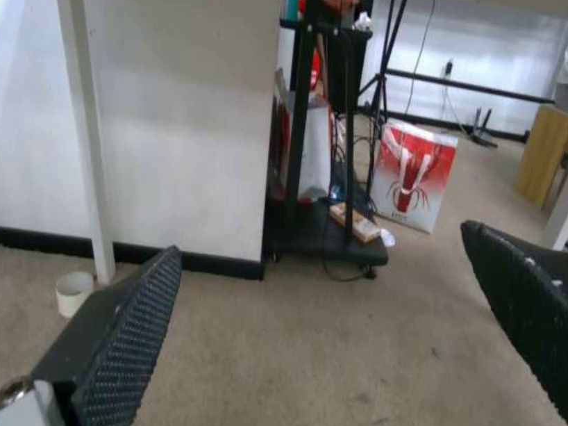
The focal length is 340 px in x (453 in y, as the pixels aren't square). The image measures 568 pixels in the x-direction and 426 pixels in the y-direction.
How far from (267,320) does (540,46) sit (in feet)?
10.214

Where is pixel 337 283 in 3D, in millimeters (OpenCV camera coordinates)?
(175, 171, 1090)

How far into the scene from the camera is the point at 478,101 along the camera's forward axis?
113.35 inches

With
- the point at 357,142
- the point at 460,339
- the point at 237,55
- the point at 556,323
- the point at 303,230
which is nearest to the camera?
the point at 556,323

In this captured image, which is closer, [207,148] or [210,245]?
[207,148]

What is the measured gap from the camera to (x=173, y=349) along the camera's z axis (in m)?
0.814

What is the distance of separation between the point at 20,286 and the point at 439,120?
3.021 meters

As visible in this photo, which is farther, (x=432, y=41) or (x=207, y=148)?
(x=432, y=41)

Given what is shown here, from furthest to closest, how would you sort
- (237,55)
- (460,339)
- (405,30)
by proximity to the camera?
(405,30) > (460,339) > (237,55)

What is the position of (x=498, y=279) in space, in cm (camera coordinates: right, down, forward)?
(6.4, 1.5, 9.8)

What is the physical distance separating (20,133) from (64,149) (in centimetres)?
10.9

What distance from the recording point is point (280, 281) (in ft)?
3.466

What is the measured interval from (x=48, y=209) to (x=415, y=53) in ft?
8.995

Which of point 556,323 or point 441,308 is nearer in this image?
point 556,323

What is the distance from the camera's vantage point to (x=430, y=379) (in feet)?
2.780

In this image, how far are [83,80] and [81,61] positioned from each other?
31 millimetres

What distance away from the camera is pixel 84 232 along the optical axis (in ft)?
3.285

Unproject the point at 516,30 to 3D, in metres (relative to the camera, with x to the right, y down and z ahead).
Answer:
(1.914, -1.124, 2.711)

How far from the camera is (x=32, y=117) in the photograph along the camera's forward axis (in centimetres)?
88.3

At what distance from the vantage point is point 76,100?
76.0 cm

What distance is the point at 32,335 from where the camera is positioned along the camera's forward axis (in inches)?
31.24

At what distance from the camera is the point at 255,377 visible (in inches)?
30.90

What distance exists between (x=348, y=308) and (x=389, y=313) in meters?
0.128
